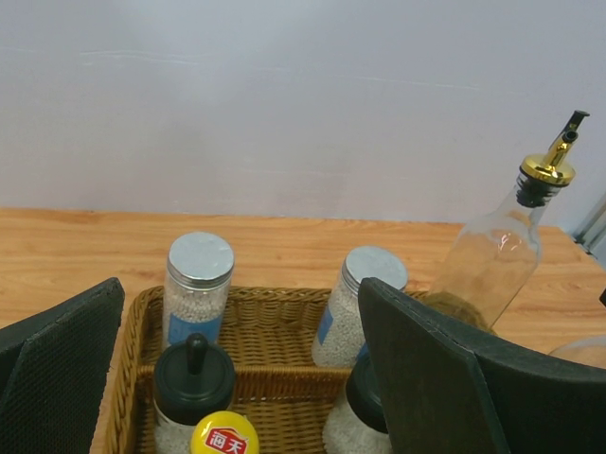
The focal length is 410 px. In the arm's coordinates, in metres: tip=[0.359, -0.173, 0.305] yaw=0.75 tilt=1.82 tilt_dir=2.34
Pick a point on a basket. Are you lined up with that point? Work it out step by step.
Basket: at (286, 390)
Spot straight below the gripper: (222, 414)
Gap right in the picture ≈ 0.070 m
Gap up in the picture ≈ 0.126 m
Picture right, in the arm's axes = (cos(yaw), sin(yaw)) = (cos(0.75), sin(0.75)) = (0.732, 0.682)
Picture up, in the arm's axes = (-sin(yaw), cos(yaw)) = (-0.682, 0.732)
Move = gap right * picture right + gap up * picture up = 0.070 * (0.732, 0.682) + 0.126 * (-0.682, 0.732) = (-0.035, 0.140) m
New position = tip + move = (0.359, -0.173) + (-0.035, 0.140) = (0.324, -0.033) m
Length of the move = sqrt((-0.035)^2 + 0.140^2) = 0.144 m
Lined up (within 0.02 m)? 0.144 >= 0.02, so no
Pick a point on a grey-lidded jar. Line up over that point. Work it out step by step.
Grey-lidded jar: at (200, 254)
Spot straight below the gripper: (222, 414)
Gap right in the picture ≈ -0.026 m
Gap up in the picture ≈ 0.160 m
Picture right, in the arm's axes = (cos(yaw), sin(yaw)) = (cos(0.75), sin(0.75)) = (0.732, 0.682)
Picture up, in the arm's axes = (-sin(yaw), cos(yaw)) = (-0.682, 0.732)
Move = gap right * picture right + gap up * picture up = -0.026 * (0.732, 0.682) + 0.160 * (-0.682, 0.732) = (-0.128, 0.099) m
New position = tip + move = (0.359, -0.173) + (-0.128, 0.099) = (0.231, -0.074) m
Length of the move = sqrt((-0.128)^2 + 0.099^2) = 0.162 m
Lined up before the move (within 0.02 m)? 0.162 >= 0.02, so no
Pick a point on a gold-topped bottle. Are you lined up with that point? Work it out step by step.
Gold-topped bottle: at (490, 264)
Spot straight below the gripper: (222, 414)
Gap right in the picture ≈ 0.223 m
Gap up in the picture ≈ 0.160 m
Picture right, in the arm's axes = (cos(yaw), sin(yaw)) = (cos(0.75), sin(0.75)) = (0.732, 0.682)
Picture up, in the arm's axes = (-sin(yaw), cos(yaw)) = (-0.682, 0.732)
Move = gap right * picture right + gap up * picture up = 0.223 * (0.732, 0.682) + 0.160 * (-0.682, 0.732) = (0.054, 0.269) m
New position = tip + move = (0.359, -0.173) + (0.054, 0.269) = (0.413, 0.096) m
Length of the move = sqrt(0.054^2 + 0.269^2) = 0.274 m
Lined up (within 0.02 m)? 0.274 >= 0.02, so no
